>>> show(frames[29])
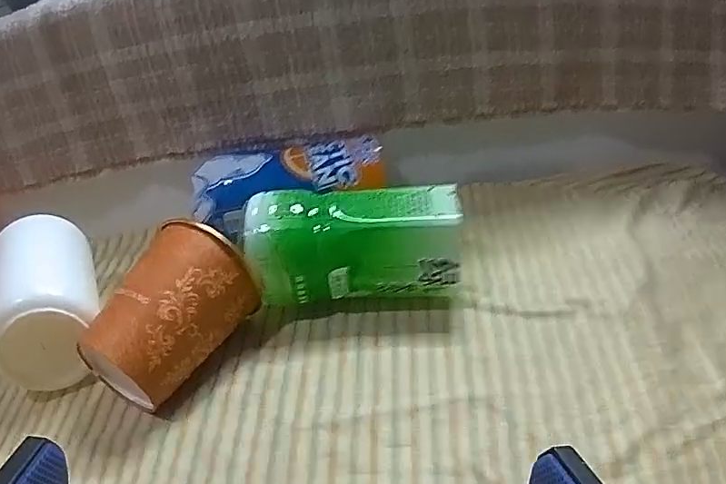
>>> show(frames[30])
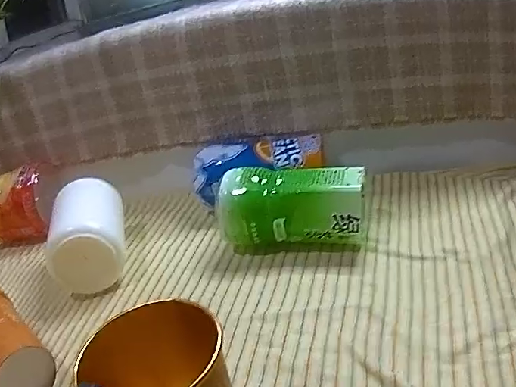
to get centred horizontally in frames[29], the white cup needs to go right.
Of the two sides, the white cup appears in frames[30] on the left.
